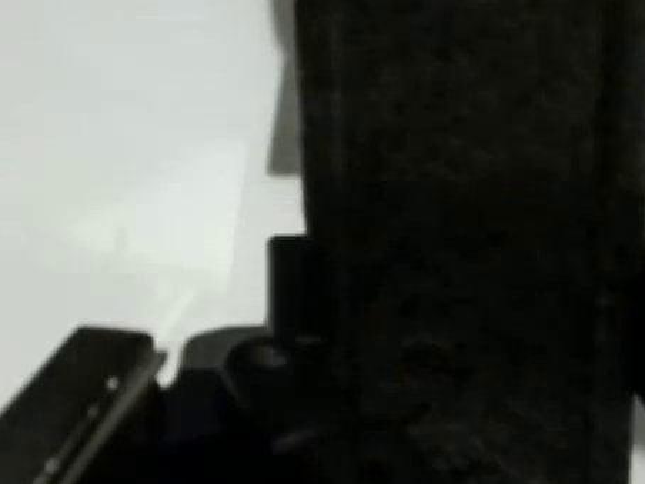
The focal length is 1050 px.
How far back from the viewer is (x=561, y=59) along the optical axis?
0.477ft

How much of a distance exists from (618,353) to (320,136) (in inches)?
2.12

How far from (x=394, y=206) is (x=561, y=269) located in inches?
1.01

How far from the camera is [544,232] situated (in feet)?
0.50

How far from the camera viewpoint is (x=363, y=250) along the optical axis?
15.3 cm

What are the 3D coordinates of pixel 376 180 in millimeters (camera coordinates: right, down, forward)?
(8, -9, 150)

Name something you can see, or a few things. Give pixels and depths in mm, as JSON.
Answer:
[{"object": "block", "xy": [480, 92], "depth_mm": 147}]

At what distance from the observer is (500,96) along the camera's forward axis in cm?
14.7

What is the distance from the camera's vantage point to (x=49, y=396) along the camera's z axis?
11.5 centimetres

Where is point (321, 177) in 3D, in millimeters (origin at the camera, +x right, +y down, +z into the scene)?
(0, -9, 151)

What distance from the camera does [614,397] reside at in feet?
0.51

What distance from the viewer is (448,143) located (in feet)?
0.49

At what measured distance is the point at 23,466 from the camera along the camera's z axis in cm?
10.3

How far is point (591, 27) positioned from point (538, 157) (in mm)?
19

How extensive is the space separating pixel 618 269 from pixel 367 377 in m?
0.04
